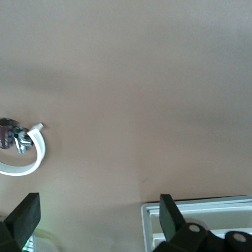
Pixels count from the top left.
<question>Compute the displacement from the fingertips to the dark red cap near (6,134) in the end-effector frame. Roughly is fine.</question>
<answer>Left by 20 cm / up by 3 cm / forward by 25 cm</answer>
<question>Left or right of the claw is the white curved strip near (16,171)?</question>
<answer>Left</answer>
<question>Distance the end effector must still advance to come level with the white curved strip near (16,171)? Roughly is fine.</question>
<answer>Around 31 cm</answer>
